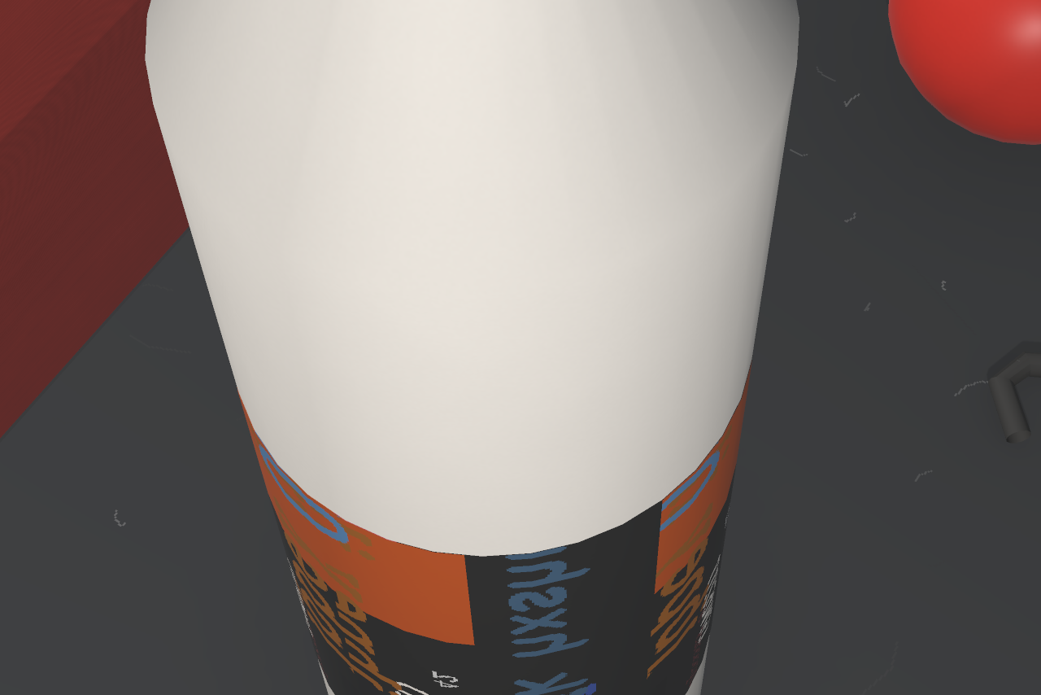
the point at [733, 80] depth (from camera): 24.9 cm
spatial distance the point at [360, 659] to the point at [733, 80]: 16.5 cm
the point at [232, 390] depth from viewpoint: 50.7 cm
